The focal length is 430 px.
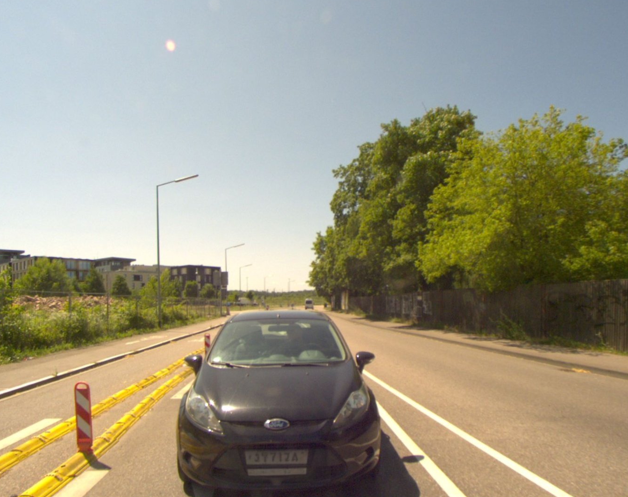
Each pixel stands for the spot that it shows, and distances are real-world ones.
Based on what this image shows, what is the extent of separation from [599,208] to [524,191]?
261 centimetres

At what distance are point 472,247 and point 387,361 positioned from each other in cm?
505

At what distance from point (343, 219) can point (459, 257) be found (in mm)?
23702

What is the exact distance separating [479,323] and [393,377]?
11591 millimetres

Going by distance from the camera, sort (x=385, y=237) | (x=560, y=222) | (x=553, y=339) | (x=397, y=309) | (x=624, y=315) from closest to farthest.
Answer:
(x=624, y=315) → (x=553, y=339) → (x=560, y=222) → (x=385, y=237) → (x=397, y=309)

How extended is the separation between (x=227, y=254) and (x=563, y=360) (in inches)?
1771

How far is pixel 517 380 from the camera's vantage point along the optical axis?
30.4 feet

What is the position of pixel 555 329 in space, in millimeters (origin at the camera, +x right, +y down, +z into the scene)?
(8109, 2775, 14638)

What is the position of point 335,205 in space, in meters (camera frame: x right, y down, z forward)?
(1.65, -3.35, 36.12)

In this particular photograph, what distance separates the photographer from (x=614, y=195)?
14.4 metres

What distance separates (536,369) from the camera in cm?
1090

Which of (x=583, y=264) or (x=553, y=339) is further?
(x=553, y=339)

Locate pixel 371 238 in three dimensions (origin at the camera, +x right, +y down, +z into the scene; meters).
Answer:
(3.53, -0.50, 27.19)

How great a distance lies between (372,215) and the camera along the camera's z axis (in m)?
25.3

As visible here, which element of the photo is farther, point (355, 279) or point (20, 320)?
point (355, 279)

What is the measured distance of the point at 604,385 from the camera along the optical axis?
29.1 ft

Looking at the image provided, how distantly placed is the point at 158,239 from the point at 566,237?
19559mm

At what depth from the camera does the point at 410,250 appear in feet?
76.1

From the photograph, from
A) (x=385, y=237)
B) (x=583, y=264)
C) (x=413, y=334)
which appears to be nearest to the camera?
(x=583, y=264)

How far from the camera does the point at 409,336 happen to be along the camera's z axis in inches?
800

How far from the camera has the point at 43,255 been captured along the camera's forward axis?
6437cm

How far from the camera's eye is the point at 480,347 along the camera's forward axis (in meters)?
14.9

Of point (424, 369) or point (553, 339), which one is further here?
point (553, 339)
